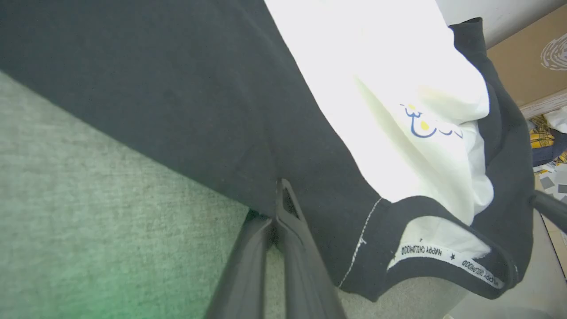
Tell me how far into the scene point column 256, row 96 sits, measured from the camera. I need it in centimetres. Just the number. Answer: 11.2
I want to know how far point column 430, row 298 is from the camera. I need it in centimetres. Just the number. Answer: 16.1
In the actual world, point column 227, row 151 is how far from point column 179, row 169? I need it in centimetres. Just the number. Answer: 2.1
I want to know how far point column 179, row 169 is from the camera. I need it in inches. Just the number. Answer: 3.5
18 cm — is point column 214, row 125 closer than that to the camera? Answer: Yes
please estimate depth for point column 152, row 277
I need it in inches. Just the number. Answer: 3.2
